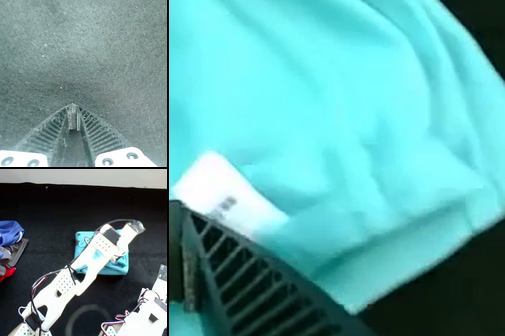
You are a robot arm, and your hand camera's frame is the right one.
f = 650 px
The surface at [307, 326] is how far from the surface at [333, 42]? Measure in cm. 7.3 centimetres
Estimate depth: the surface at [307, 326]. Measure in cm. 9.9 centimetres
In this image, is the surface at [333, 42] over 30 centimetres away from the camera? No
